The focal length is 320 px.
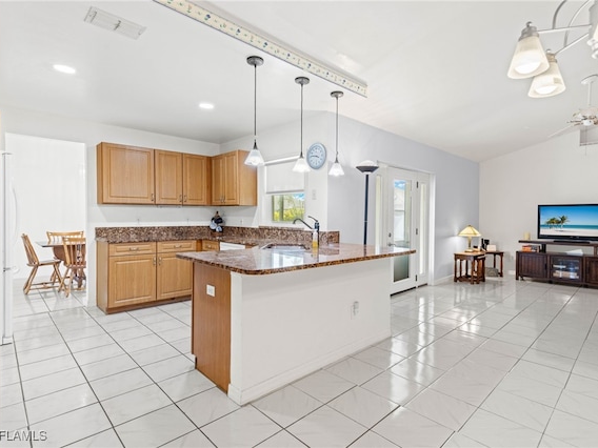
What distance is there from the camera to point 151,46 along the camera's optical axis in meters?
2.61

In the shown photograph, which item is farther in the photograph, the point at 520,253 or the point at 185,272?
the point at 520,253

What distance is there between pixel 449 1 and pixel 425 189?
12.7 feet

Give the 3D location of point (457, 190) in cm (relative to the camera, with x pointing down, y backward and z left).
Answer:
(-70, -663, -336)

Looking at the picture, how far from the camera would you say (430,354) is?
293cm

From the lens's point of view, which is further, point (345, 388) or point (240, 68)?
point (240, 68)

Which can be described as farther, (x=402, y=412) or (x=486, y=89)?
(x=486, y=89)

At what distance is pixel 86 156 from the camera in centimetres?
457

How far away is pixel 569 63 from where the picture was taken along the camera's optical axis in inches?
134

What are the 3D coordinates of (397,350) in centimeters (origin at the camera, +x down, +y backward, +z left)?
(121, -303, -95)

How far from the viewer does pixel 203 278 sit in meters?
2.59

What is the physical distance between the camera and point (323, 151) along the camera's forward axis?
3973 millimetres

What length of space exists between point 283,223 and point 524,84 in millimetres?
3522

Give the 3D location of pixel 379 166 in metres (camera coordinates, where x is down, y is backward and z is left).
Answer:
(-0.86, -4.77, -1.22)

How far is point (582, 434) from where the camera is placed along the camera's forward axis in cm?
182

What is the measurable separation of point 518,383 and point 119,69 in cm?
430

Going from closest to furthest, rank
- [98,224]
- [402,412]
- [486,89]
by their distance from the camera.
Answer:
1. [402,412]
2. [486,89]
3. [98,224]

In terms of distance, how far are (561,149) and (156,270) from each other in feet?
26.0

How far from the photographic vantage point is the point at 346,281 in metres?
2.90

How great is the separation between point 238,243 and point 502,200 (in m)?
6.15

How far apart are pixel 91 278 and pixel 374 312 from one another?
157 inches

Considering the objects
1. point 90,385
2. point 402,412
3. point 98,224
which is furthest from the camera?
point 98,224

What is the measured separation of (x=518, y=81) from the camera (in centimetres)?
369
